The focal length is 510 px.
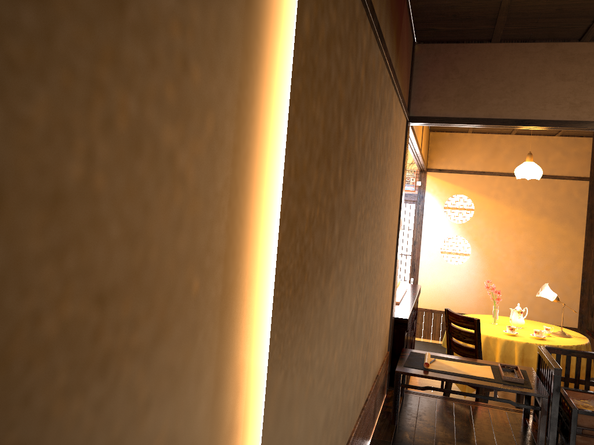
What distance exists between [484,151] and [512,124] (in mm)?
3907

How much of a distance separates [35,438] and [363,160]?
5.46ft

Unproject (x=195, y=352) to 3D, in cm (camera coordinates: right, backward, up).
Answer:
(-17, -86, -24)

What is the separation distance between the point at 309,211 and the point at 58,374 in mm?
812

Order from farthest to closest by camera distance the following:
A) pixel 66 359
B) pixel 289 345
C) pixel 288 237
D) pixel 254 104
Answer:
pixel 289 345, pixel 288 237, pixel 254 104, pixel 66 359

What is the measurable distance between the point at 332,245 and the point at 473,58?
2.71 m

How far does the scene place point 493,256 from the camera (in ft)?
23.9

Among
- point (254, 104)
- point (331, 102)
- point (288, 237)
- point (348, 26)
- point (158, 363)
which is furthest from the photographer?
point (348, 26)

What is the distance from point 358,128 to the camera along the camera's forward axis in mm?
1853

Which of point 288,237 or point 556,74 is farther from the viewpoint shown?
point 556,74

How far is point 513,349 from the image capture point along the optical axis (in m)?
4.71

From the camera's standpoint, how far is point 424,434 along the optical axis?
3088 millimetres

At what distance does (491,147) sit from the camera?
7325 millimetres

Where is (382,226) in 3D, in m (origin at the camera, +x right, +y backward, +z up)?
(0.47, -2.82, -0.11)

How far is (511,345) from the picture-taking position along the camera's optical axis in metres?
4.72

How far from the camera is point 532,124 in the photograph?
11.8ft

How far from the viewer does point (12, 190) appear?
458 mm

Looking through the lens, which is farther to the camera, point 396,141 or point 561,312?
point 561,312

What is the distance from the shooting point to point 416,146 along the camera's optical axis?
5016mm

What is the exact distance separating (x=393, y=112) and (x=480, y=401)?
2681 mm

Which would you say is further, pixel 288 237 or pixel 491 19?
pixel 491 19

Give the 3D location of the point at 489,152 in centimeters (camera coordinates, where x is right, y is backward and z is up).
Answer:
(274, -733, 79)

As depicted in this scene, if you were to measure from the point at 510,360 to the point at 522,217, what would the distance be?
302 centimetres
